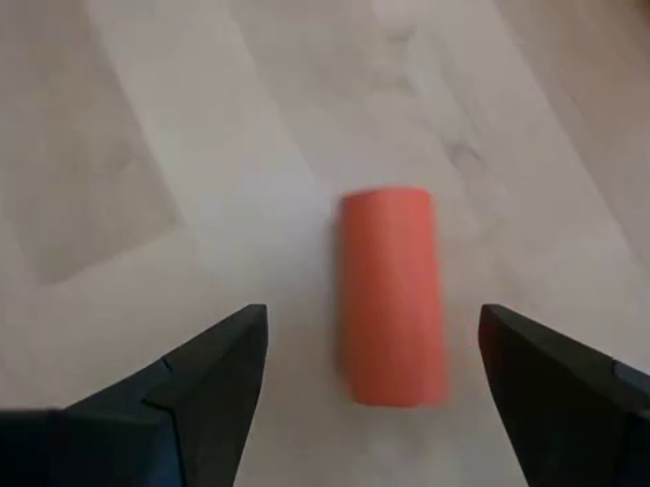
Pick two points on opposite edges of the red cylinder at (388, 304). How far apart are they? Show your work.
True size ≈ 6.0 cm
Endpoints: (378, 187), (397, 407)
Size in the image = √((397 - 378)² + (407 - 187)²) = 221 px
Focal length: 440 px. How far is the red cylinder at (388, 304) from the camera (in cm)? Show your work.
Distance from the camera = focal length × true size / size in the image = 440 × 6.0 / 221 = 11.9 cm
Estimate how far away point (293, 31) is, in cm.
15.9
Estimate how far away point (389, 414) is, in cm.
14.0
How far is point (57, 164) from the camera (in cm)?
14.4
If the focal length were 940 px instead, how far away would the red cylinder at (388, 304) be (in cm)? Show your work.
Distance from the camera = focal length × true size / size in the image = 940 × 6.0 / 221 = 25.5 cm
